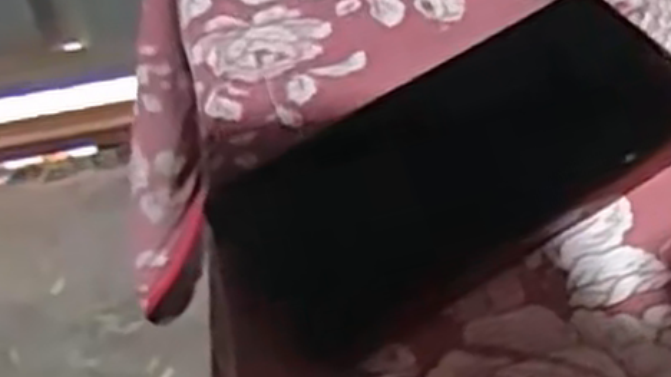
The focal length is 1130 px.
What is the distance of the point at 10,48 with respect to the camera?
151.3 cm

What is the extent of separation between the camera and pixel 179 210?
0.627 meters

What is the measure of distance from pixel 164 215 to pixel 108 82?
91.0 centimetres

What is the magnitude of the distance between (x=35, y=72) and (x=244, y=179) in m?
1.196

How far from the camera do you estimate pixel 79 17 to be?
58.45 inches

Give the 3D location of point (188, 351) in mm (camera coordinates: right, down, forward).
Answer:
(-165, 184, 1277)

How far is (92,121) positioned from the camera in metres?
1.530

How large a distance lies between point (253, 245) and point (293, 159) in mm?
35

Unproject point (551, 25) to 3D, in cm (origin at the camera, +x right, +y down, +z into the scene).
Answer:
(7.6, -5.8, 39.8)

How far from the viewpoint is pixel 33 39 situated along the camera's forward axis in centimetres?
151.1

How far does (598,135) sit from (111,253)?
108.4 cm

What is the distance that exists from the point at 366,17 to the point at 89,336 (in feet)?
3.220

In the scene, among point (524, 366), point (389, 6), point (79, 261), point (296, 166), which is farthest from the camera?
point (79, 261)

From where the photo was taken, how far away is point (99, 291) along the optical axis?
1.359 m

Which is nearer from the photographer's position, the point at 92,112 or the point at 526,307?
the point at 526,307

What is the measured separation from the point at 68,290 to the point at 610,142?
3.618 ft

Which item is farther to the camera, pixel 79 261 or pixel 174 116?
pixel 79 261

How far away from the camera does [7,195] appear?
1513 millimetres

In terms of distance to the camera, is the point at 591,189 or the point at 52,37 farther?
the point at 52,37

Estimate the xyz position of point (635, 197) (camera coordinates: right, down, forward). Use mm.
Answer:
(96, 3, 358)

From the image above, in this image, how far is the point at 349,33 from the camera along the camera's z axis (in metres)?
0.418

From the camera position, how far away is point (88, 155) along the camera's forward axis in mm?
1556

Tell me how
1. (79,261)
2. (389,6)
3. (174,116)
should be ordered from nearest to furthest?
(389,6) → (174,116) → (79,261)
